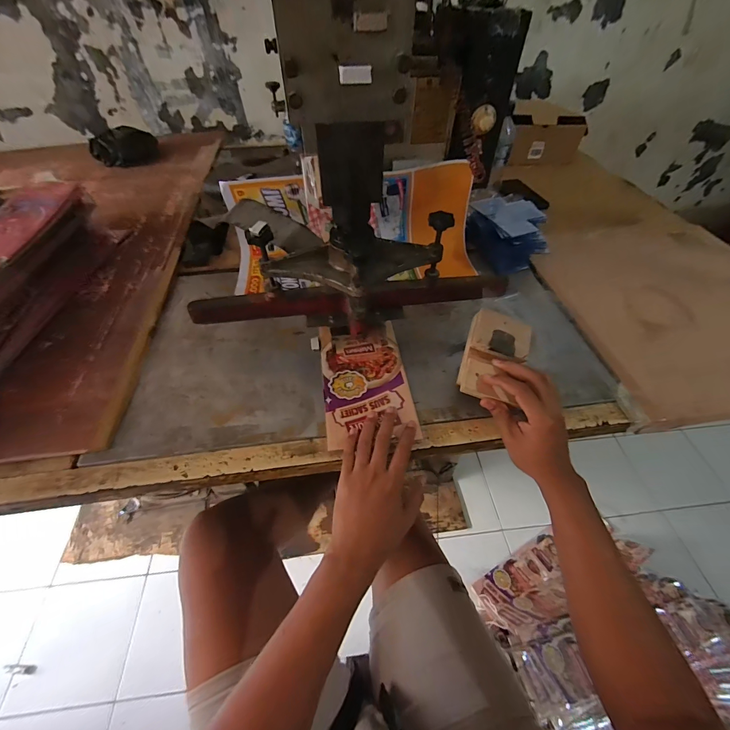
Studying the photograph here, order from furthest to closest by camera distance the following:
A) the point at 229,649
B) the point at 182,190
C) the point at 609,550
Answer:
the point at 182,190 > the point at 229,649 > the point at 609,550

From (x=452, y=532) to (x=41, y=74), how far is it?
2.38 m

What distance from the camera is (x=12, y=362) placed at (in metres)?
0.52

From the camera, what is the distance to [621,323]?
623 millimetres

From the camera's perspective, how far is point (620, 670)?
1.147ft

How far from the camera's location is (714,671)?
0.92 metres

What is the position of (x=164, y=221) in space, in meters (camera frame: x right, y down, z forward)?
(-0.478, -0.342, 0.825)

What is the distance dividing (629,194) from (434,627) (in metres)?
1.11

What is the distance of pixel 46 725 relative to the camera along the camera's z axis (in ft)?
3.11

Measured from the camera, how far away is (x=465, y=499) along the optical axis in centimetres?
130.1

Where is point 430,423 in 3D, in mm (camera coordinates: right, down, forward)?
(89, 79, 469)

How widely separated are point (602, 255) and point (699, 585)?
4.346ft

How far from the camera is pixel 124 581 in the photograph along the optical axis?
1141 millimetres

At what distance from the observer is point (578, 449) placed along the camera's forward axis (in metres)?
1.56

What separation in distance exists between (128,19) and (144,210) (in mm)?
1047

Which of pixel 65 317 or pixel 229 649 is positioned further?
pixel 65 317

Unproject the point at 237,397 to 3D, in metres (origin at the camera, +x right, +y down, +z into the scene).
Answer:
(-0.184, 0.047, 0.500)

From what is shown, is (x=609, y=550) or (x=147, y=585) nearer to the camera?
(x=609, y=550)

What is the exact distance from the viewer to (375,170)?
0.38 metres

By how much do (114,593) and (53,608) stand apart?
0.18 metres

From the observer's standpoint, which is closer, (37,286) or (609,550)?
(609,550)

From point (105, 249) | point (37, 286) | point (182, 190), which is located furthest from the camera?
point (182, 190)

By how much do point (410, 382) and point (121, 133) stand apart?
1.23 meters
